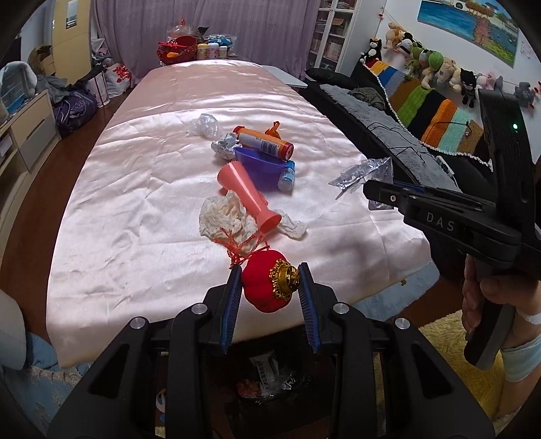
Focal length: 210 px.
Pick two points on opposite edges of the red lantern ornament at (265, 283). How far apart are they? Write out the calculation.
True size ≈ 3.5 cm
Edges: (249, 302), (286, 259)
Size in pixels = √((286 - 249)² + (302 - 259)²) = 57 px
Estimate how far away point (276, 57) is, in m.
1.876
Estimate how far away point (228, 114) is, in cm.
38.6
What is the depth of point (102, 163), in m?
0.252
